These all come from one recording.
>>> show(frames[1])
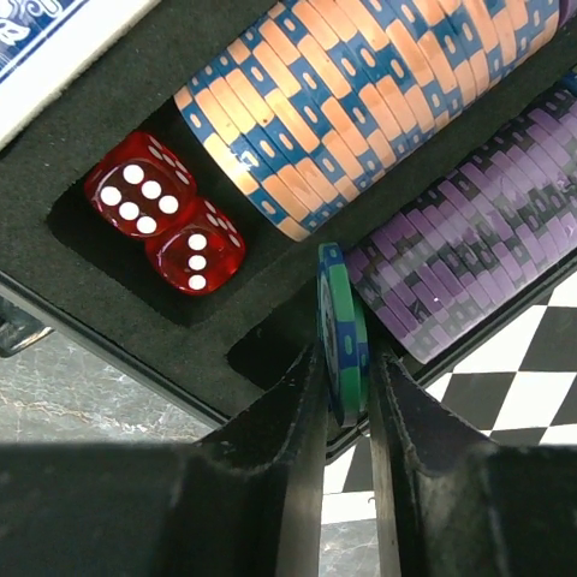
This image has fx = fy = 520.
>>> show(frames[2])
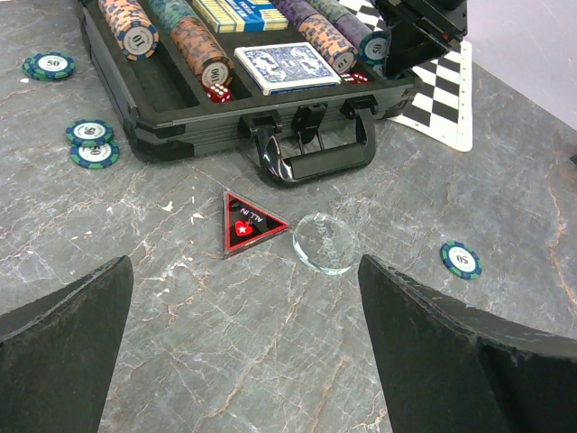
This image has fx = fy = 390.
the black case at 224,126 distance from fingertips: 0.21 metres
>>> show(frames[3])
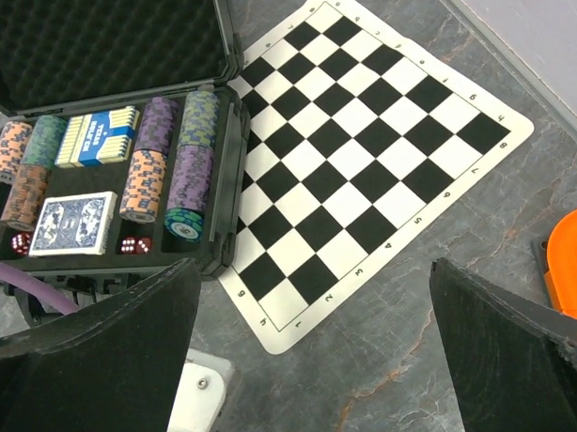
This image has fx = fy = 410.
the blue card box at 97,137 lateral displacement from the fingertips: 0.25 metres left
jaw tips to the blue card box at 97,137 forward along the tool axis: 0.28 metres
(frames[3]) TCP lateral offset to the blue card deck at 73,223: 0.25 metres left
